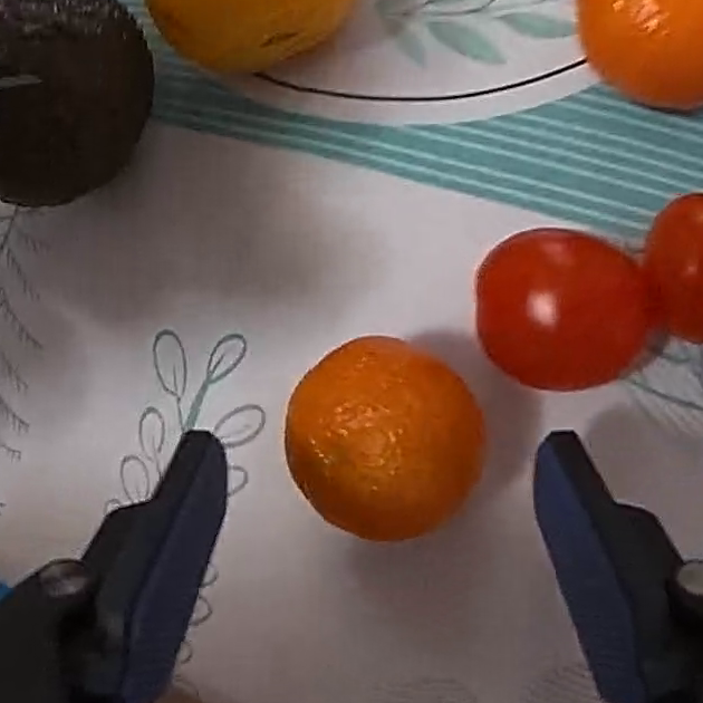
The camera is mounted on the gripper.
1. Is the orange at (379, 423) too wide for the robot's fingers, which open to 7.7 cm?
No.
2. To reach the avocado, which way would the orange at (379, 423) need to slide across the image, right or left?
Left.
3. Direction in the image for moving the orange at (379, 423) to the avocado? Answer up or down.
Up.
